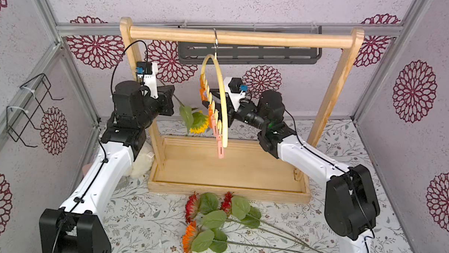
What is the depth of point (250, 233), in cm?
90.8
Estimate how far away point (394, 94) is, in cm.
103.9
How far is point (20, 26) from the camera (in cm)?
79.0
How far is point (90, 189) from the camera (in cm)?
49.3
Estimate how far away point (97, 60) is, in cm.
105.4
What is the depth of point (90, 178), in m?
0.512
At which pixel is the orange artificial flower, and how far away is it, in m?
(195, 239), 0.821 m
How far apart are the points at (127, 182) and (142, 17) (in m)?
0.584
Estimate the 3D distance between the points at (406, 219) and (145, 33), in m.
1.045
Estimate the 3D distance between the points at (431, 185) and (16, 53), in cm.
130.4
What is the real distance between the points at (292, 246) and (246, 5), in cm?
79.6
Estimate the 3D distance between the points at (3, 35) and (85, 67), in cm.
34.3
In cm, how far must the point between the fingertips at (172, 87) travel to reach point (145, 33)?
19.5
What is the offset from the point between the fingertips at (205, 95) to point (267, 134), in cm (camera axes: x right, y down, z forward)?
16.5, 11.6, -8.0
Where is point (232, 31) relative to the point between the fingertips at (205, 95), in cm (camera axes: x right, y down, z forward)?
6.6, -11.2, -17.8
